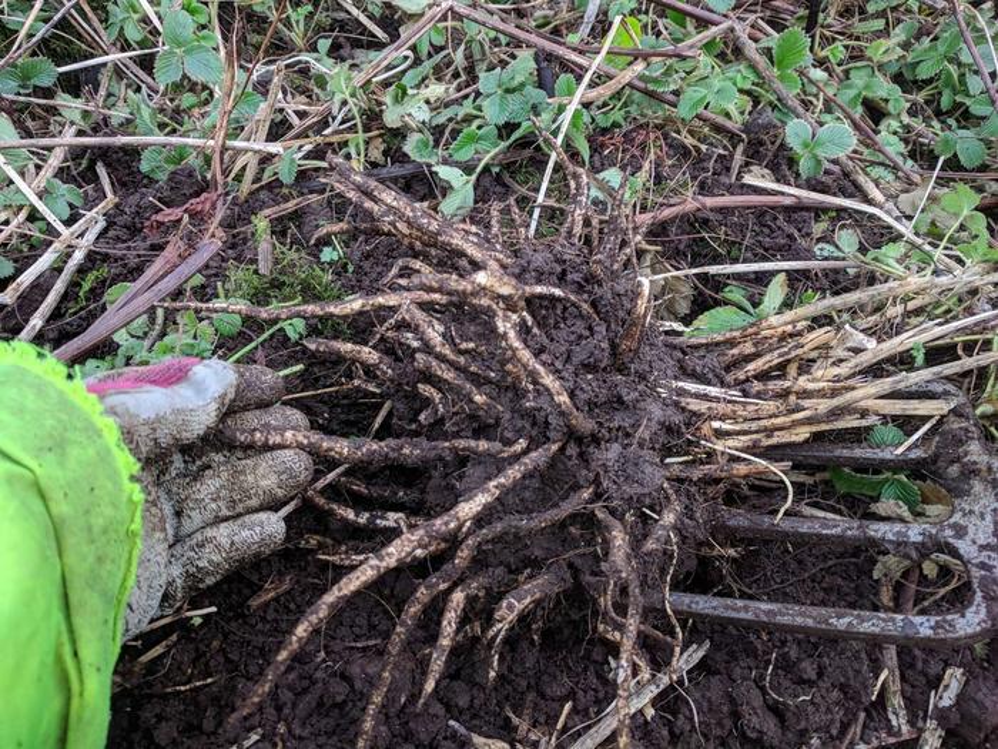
Q: I'm about to grab the gardening glove at 201,472. How wide is it (centimeters)? A rough figure will do.
A: 11 cm
Q: Which object, the small twig at 568,123 or the severed root at 392,561, has the longer longest side?
A: The severed root
Q: Teleop here, how wide is the severed root at 392,561 so I can set the jaws (centimeters)? A rough figure will do.
A: 1 cm
Q: The green leaf at 720,321 — real length (centimeters)? A rough figure will do.
A: 4 cm
Q: Could you tell me how far apart the gardening glove at 201,472 and the severed root at 392,561 really are (centimeters)? A rough figure will do.
A: 11 cm
